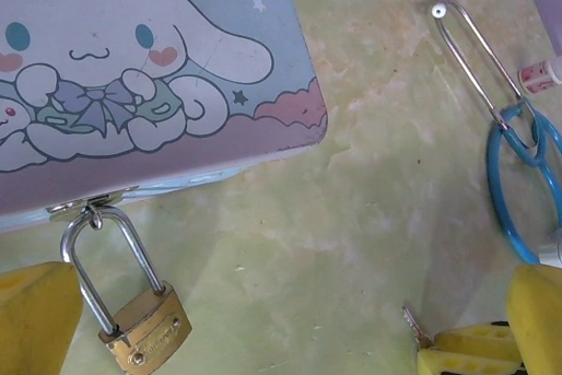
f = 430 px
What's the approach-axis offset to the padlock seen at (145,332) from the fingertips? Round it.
3 cm
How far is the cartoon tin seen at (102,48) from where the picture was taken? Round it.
13 cm
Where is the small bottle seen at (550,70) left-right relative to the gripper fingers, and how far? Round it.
right by 26 cm
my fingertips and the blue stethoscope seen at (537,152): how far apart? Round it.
39 cm
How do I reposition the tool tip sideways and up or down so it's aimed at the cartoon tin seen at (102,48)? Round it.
left by 6 cm / up by 3 cm
